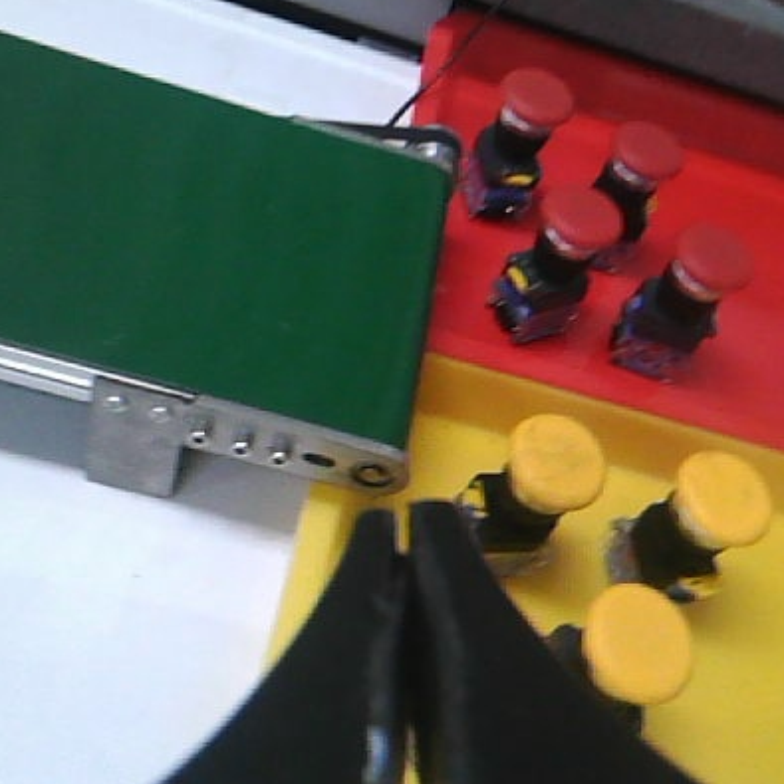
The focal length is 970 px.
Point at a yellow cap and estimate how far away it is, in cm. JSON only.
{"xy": [636, 636], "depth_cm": 31.6}
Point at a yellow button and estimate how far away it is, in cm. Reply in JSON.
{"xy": [719, 493], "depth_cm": 36.1}
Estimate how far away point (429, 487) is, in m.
0.42
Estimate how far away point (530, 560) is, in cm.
39.0
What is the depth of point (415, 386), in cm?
36.6
